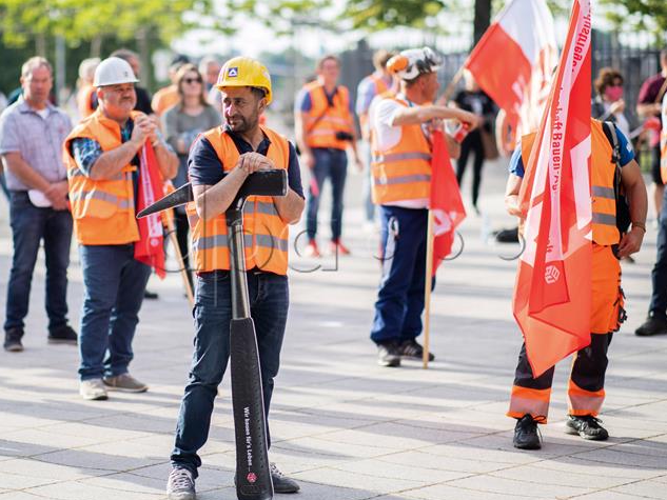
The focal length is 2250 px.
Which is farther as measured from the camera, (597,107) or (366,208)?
(366,208)

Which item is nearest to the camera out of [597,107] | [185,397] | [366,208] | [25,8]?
[185,397]

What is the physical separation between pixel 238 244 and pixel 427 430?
2950 mm

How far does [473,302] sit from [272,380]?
10.1 meters

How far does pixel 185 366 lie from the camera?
16004 millimetres

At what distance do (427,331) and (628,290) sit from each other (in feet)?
19.7

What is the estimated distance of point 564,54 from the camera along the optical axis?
447 inches

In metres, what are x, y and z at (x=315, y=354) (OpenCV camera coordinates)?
(-0.13, 0.77, 16.61)

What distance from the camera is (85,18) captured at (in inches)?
3099

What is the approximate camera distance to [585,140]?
1134 centimetres

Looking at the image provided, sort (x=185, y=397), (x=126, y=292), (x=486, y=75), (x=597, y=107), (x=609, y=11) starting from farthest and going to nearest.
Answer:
(x=609, y=11) > (x=597, y=107) > (x=486, y=75) > (x=126, y=292) > (x=185, y=397)

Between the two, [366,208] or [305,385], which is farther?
[366,208]

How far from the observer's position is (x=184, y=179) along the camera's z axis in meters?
21.0

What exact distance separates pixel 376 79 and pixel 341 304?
578 centimetres

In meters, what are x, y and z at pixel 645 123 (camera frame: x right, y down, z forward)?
(3.20, -1.30, 23.11)

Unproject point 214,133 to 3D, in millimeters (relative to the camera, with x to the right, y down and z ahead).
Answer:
(-537, -528, 10171)

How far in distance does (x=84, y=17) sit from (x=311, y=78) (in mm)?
34041

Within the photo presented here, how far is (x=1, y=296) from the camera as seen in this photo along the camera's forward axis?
71.8ft

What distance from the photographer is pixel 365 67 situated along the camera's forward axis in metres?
47.8

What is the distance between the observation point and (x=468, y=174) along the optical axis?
4239 cm

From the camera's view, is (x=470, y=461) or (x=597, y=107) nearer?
(x=470, y=461)

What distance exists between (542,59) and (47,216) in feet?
13.0

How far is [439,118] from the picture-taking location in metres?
15.2
